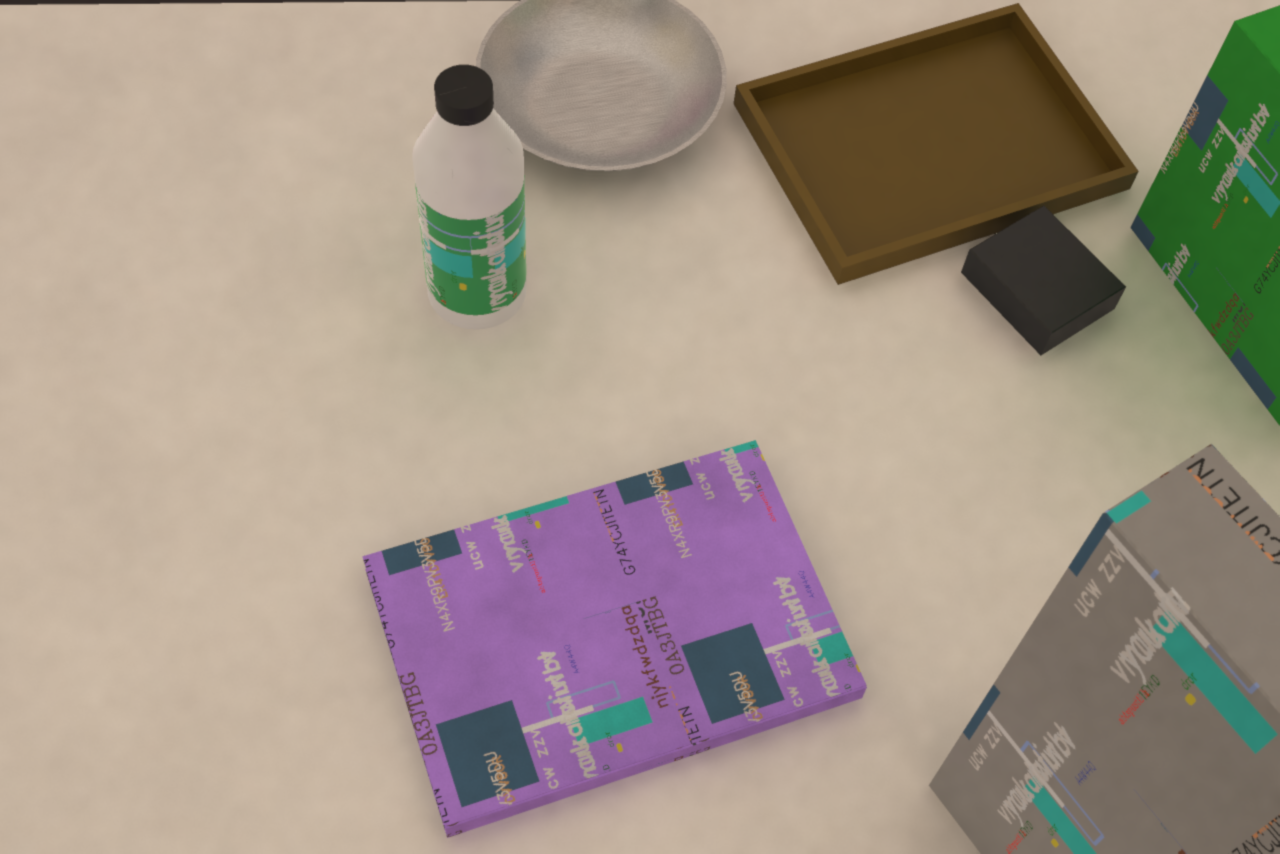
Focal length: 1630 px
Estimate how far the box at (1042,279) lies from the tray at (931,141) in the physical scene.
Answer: 135 millimeters
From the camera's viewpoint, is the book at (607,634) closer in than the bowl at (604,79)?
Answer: yep
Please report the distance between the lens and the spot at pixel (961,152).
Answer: 1052 millimeters
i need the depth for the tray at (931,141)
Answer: 1055 millimeters
